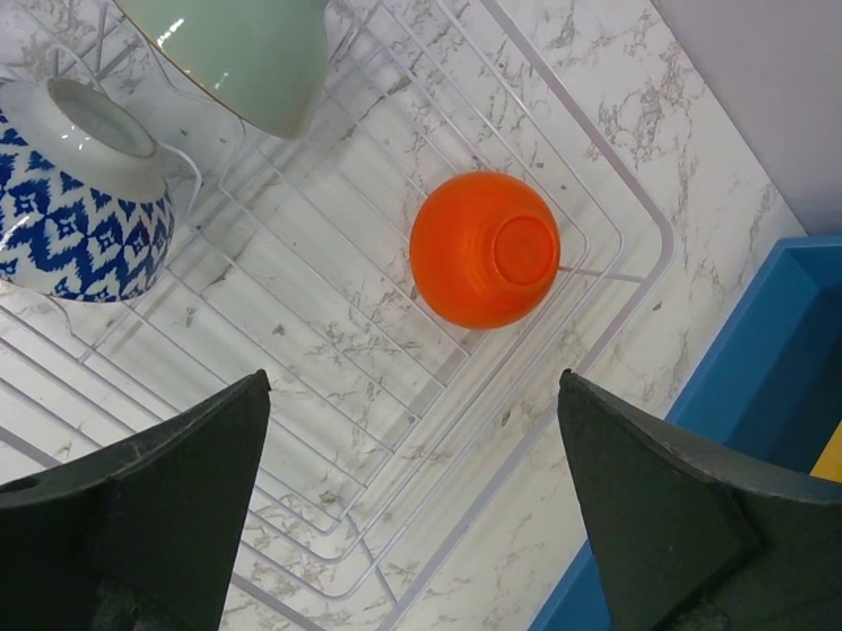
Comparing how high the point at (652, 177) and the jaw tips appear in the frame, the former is higher.
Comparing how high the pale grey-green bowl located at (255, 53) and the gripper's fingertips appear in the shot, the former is higher.
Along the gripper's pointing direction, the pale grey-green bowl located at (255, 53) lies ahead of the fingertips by 15 centimetres.
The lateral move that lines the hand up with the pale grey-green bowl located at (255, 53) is 7 centimetres to the left.
